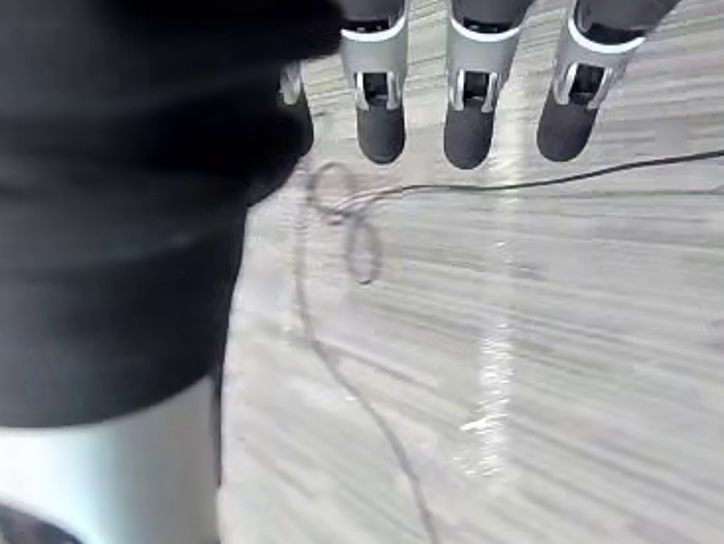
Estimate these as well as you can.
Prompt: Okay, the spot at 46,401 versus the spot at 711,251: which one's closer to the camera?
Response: spot at 46,401

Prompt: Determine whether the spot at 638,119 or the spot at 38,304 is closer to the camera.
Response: spot at 38,304

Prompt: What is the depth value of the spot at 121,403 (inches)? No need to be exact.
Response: 3

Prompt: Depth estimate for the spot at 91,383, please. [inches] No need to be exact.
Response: 3

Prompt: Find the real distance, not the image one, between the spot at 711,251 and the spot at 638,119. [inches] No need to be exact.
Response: 6

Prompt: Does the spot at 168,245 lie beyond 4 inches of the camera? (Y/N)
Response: N

